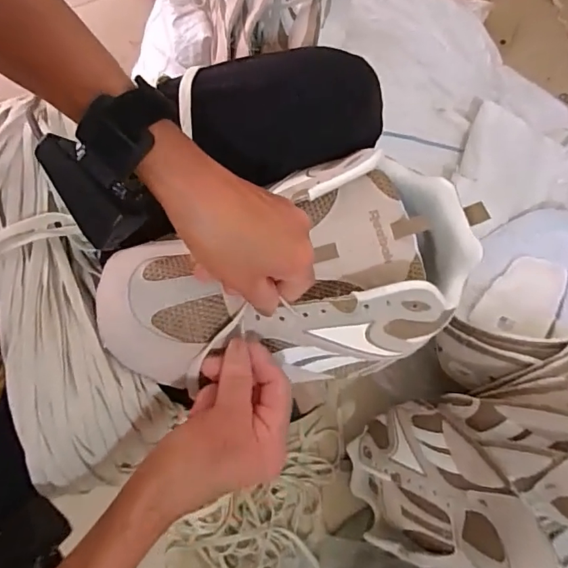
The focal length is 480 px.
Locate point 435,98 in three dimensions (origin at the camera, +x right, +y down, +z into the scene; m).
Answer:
(0.224, -0.279, 0.697)

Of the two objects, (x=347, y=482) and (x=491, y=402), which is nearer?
(x=491, y=402)

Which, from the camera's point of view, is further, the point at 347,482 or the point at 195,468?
the point at 347,482

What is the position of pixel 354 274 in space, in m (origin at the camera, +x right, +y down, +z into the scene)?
(0.046, -0.009, 0.334)

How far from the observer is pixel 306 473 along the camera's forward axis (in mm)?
696

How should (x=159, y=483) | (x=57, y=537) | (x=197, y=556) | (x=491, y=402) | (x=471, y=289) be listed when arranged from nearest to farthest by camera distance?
(x=159, y=483)
(x=57, y=537)
(x=491, y=402)
(x=197, y=556)
(x=471, y=289)

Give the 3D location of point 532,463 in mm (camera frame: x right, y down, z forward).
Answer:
(245, 171, 539)

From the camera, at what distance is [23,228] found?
0.319 metres

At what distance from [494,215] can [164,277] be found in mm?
584

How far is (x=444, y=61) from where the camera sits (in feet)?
2.293

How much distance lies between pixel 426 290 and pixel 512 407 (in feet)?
1.086

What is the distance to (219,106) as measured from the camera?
1.085 ft

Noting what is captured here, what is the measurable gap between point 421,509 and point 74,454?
0.398 meters

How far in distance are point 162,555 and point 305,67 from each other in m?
0.618

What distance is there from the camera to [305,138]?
1.138ft

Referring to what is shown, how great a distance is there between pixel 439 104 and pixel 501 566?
557 millimetres

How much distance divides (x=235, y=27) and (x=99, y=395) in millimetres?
452

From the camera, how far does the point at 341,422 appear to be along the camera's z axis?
71.7cm

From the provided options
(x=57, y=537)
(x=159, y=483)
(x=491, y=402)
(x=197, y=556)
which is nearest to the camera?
(x=159, y=483)

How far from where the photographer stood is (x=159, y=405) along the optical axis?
13.57 inches

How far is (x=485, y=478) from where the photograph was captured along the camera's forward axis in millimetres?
546

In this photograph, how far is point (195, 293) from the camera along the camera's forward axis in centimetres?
31.6

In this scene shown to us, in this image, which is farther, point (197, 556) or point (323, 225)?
point (197, 556)
